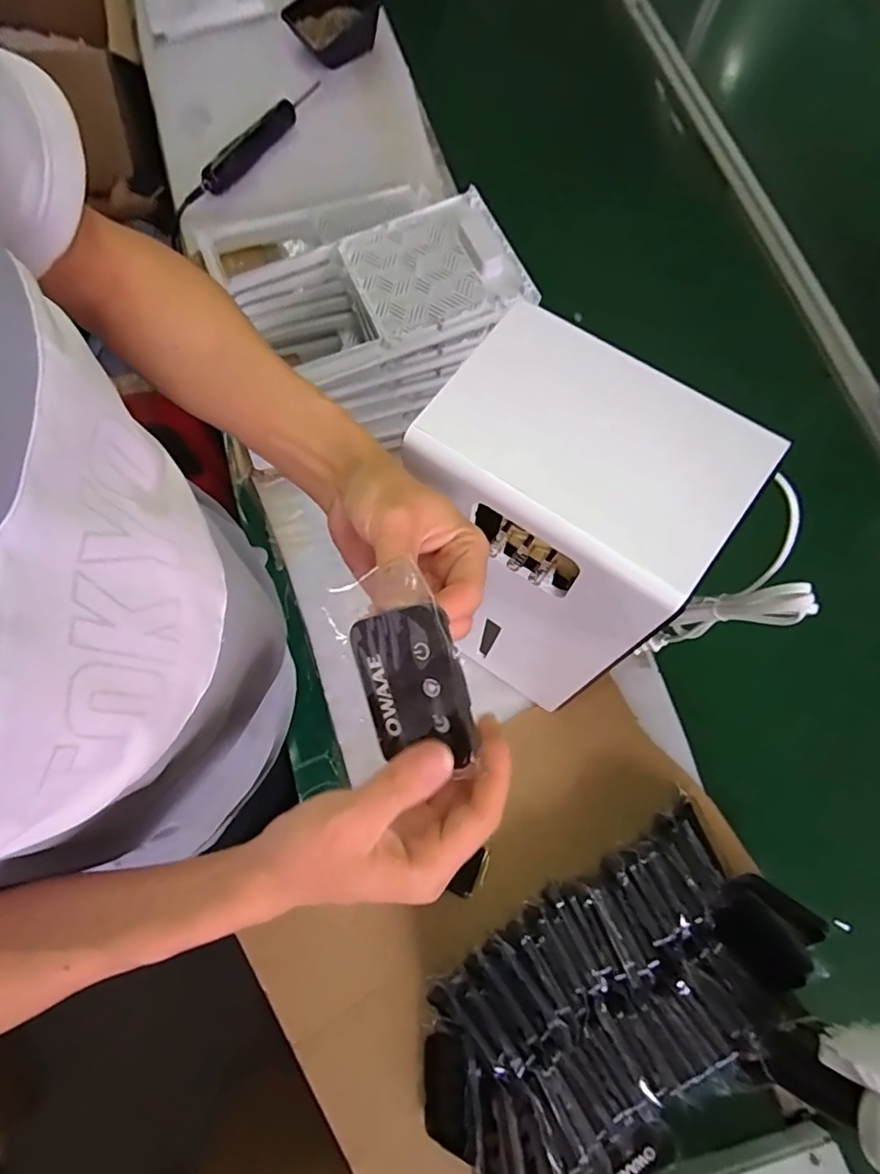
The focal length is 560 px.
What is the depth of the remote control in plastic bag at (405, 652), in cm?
29.5
